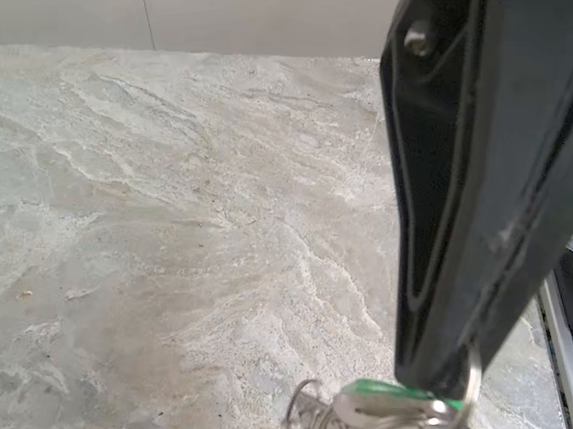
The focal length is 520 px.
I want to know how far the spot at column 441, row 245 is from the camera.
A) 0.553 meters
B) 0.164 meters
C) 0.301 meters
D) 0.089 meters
D
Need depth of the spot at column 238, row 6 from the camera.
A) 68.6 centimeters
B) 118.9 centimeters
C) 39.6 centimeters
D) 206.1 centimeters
A
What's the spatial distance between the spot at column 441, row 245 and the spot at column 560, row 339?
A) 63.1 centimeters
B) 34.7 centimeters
B
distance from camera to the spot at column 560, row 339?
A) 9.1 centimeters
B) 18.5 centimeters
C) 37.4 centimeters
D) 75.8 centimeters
C
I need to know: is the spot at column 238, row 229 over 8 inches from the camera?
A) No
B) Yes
B
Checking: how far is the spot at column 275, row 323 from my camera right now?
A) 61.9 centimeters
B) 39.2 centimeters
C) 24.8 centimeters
B
